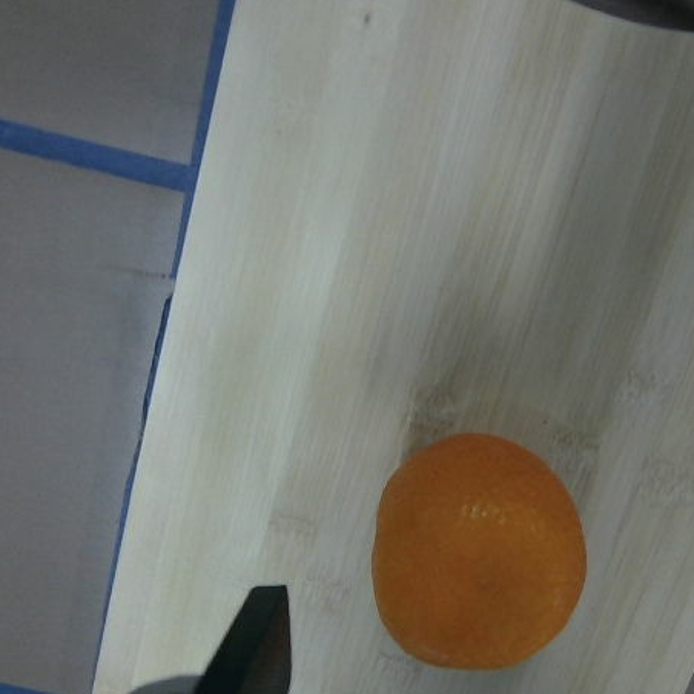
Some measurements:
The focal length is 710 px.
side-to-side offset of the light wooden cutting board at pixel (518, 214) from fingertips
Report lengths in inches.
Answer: 0.5 right
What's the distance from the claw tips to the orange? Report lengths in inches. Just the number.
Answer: 1.9
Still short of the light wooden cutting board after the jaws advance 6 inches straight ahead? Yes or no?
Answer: no
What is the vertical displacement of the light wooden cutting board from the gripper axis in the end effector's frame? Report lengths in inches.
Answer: 3.7 up
